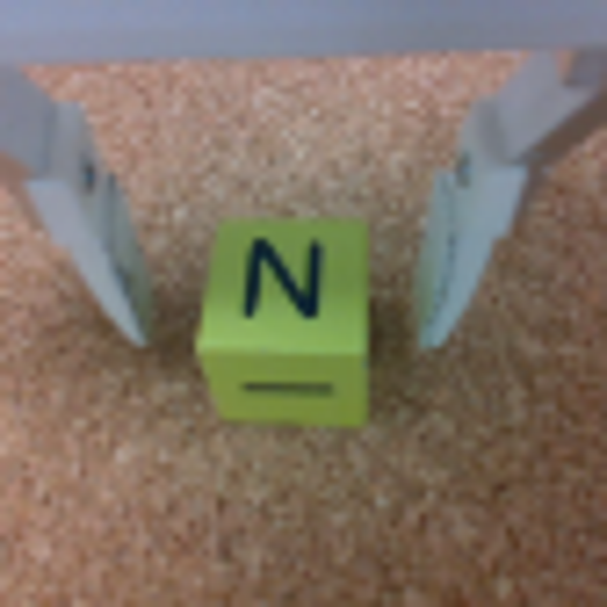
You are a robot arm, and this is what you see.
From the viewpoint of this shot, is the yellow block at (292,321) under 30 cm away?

yes

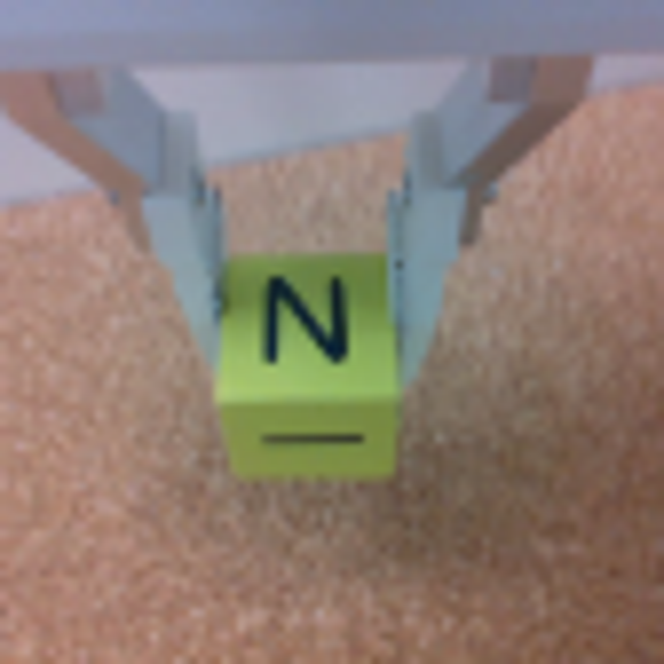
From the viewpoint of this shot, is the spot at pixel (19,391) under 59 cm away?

yes

